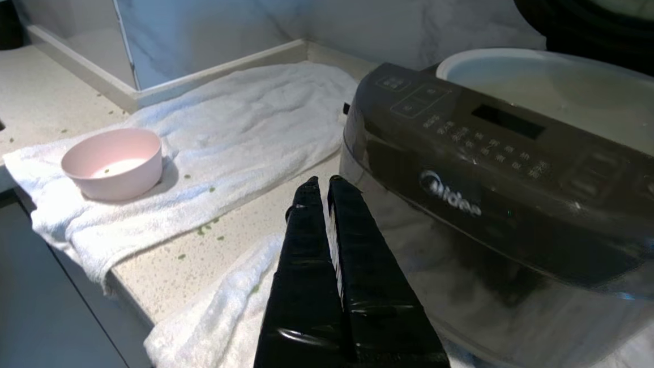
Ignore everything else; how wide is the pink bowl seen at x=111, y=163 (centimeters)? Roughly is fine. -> 12 centimeters
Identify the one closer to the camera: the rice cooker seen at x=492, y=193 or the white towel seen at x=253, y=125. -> the rice cooker
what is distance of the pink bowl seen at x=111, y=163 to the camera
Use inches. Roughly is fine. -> 20 inches
